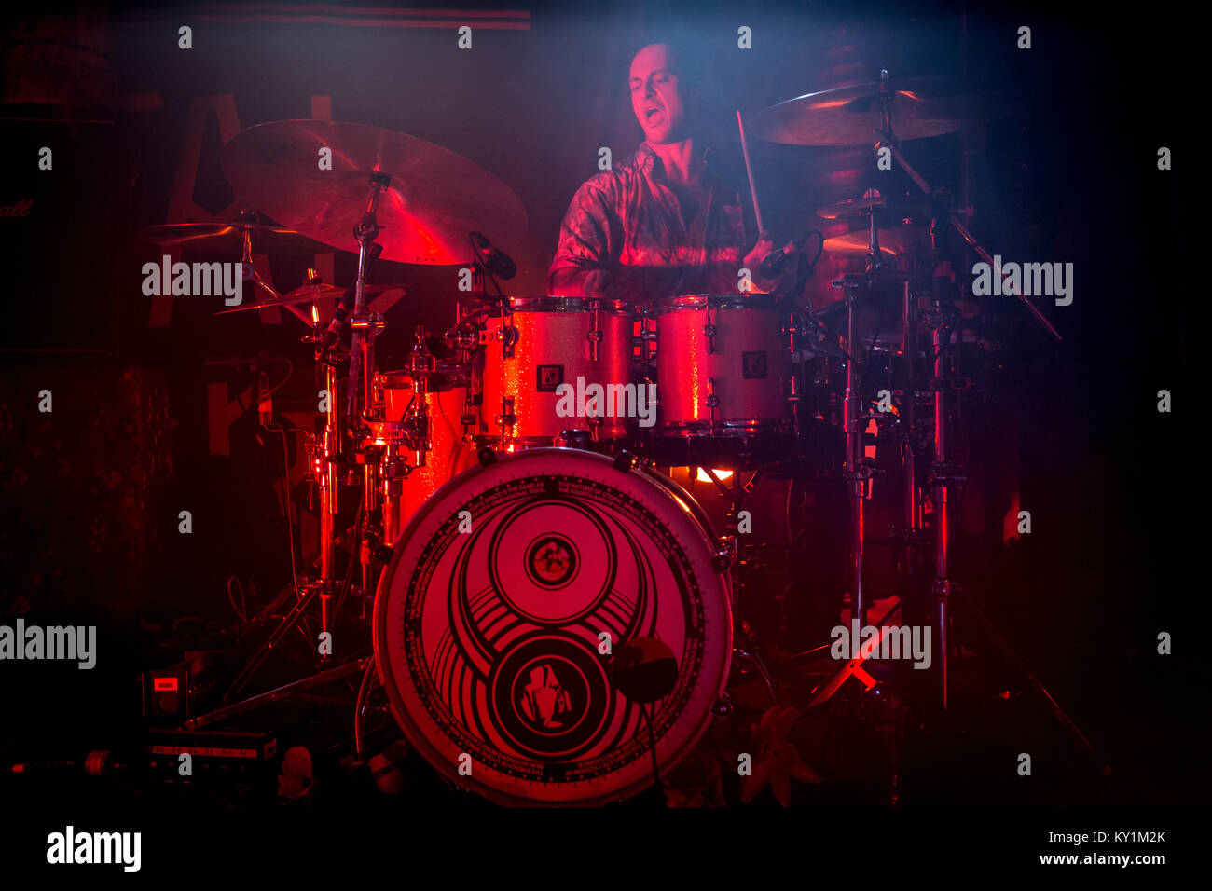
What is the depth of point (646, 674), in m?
1.983
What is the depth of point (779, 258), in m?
2.744
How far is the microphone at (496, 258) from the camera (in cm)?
296.5
